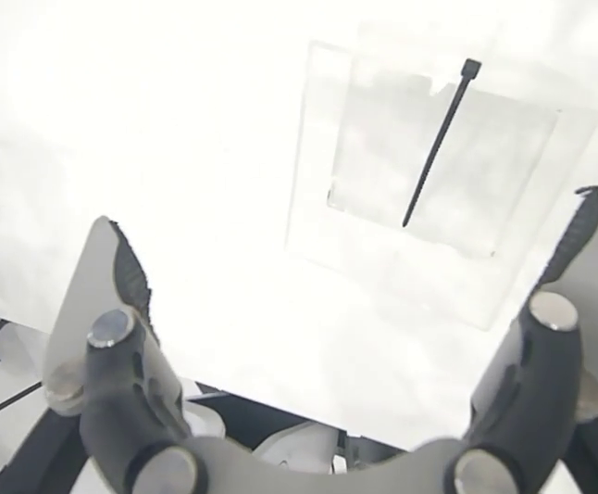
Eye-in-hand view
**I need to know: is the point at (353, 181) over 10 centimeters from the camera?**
Yes

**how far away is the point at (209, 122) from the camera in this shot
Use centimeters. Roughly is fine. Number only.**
22

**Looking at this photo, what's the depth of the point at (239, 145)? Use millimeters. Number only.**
222

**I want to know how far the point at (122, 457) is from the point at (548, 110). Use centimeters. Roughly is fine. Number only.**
17

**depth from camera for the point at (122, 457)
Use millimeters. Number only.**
68

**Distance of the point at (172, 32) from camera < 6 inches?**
No

